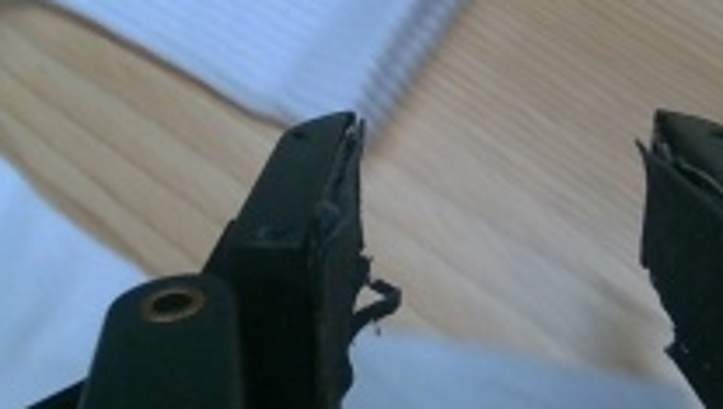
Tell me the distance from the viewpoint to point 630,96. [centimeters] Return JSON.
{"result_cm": 14.9}

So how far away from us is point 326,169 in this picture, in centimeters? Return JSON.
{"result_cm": 8.7}

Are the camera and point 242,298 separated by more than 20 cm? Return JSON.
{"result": false}

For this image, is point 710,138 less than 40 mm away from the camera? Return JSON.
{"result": false}

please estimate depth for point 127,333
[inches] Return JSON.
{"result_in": 2.7}

